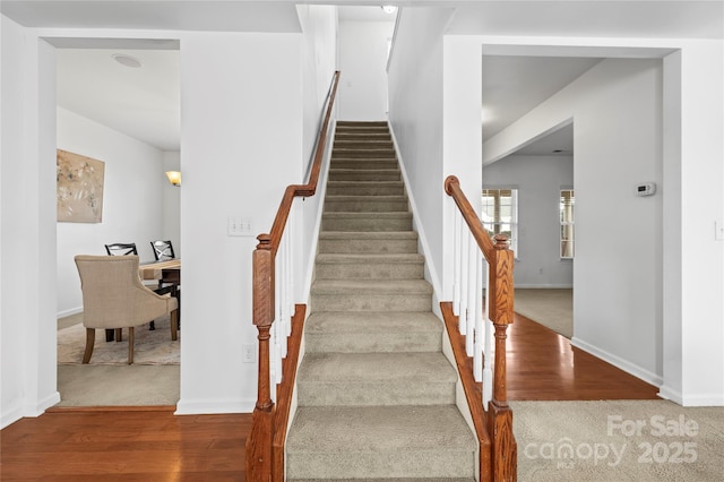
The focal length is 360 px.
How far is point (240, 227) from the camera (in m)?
2.354
